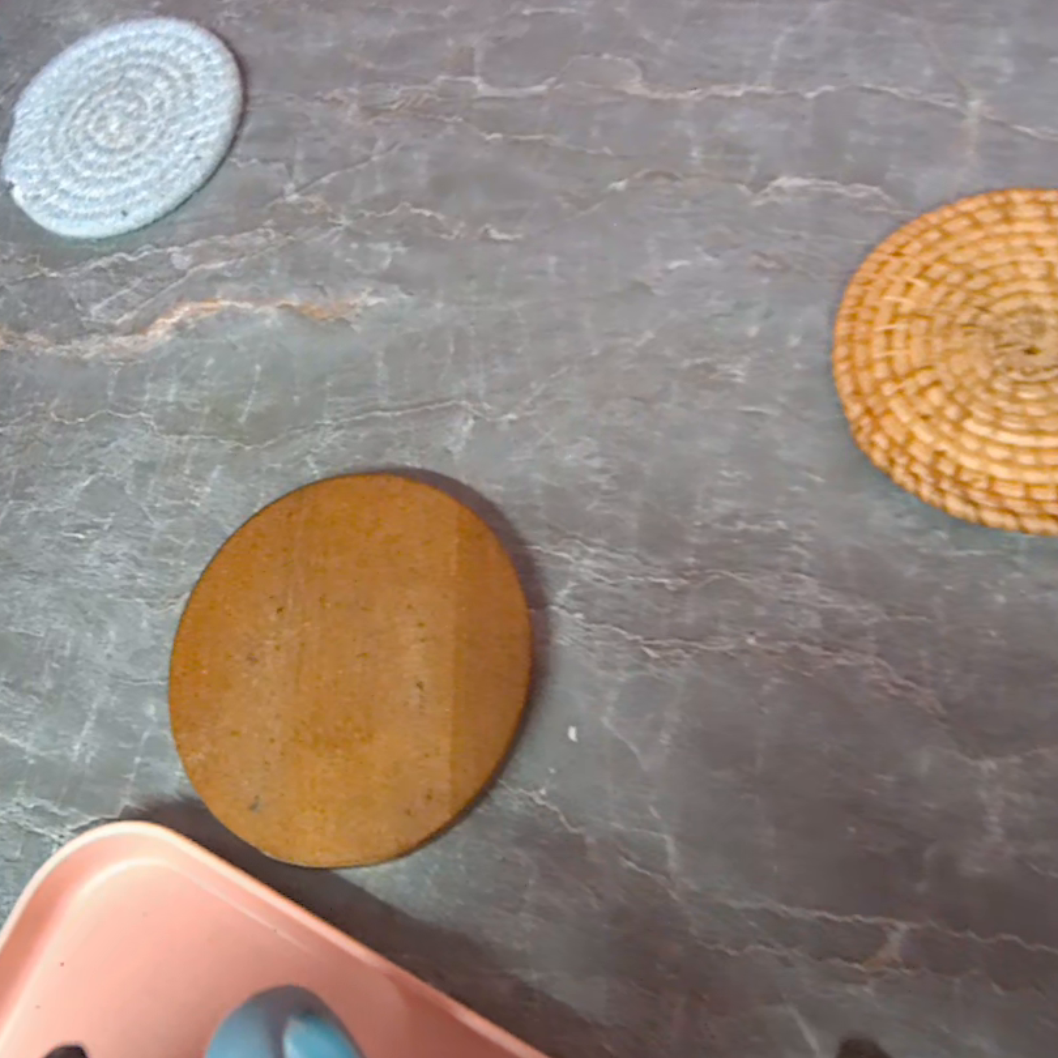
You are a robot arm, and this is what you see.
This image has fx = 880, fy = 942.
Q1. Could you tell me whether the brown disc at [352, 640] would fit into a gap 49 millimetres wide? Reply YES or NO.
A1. NO

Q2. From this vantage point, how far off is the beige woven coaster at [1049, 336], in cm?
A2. about 24.6 centimetres

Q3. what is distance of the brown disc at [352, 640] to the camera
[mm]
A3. about 254 millimetres

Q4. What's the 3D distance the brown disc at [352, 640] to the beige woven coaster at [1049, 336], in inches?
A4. about 8.3 inches

